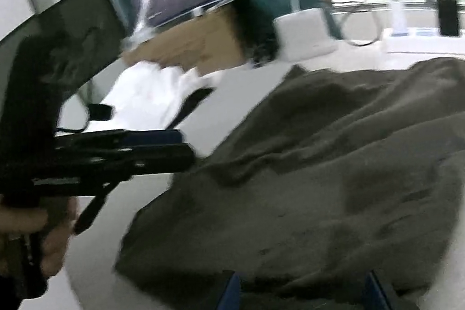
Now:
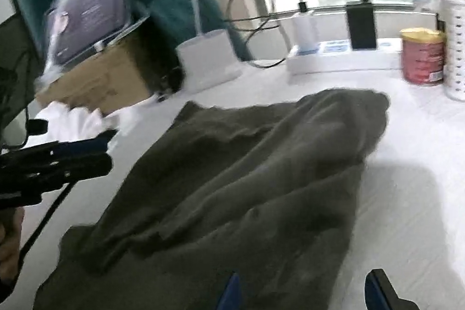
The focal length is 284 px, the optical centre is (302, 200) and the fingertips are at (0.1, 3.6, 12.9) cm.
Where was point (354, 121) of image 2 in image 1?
out of view
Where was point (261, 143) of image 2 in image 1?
[385, 93]
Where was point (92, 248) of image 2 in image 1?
[226, 163]
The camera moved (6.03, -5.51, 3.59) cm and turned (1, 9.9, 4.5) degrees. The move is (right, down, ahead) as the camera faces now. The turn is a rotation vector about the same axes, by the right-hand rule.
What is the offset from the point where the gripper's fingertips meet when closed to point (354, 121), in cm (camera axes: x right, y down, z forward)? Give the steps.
Match in image 1: out of view, so can't triangulate
Depth ≈ 18.8 cm
Right of the camera ≈ 3.6 cm
Down from the camera ≈ -5.5 cm
Offset = (right, down, depth) - fingertips = (3.6, -5.5, 18.8) - (0.1, 3.6, 12.9) = (3.5, -9.1, 5.9) cm
Would the fingertips close on that exact spot? no
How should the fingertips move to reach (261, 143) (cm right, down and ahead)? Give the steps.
Match in image 1: (385, 93)
Lens distortion: too large to triangulate
Depth ≈ 20.9 cm
Right of the camera = (x - centre x) · depth / focal length = (261 - 302) · 20.9 / 284 = -3.0 cm
Down from the camera = (y - centre y) · depth / focal length = (143 - 200) · 20.9 / 284 = -4.2 cm
Offset = (right, down, depth) - fingertips = (-3.0, -4.2, 20.9) - (0.1, 3.6, 12.9) = (-3.1, -7.8, 8.0) cm
Would the fingertips close on that exact spot? no
